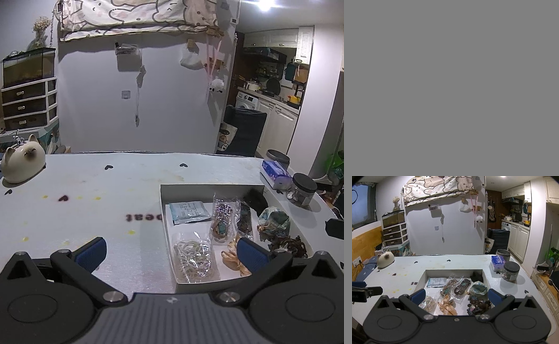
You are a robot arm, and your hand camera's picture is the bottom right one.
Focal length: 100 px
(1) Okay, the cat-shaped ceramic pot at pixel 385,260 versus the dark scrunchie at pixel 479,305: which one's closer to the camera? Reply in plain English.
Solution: The dark scrunchie, by the look of it.
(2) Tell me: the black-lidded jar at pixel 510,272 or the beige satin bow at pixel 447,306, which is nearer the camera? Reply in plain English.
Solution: The beige satin bow, by the look of it.
